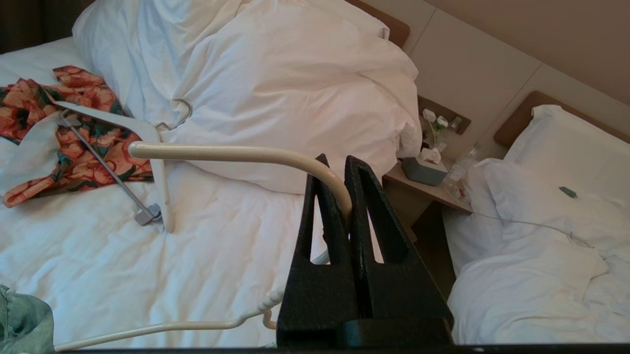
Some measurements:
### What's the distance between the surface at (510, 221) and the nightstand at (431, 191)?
0.33 m

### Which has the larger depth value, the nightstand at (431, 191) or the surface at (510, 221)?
the nightstand at (431, 191)

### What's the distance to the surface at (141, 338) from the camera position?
0.49 m

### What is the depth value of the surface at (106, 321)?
0.49 m

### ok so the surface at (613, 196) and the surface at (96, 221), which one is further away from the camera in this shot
the surface at (613, 196)

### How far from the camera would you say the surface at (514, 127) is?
1.58 m

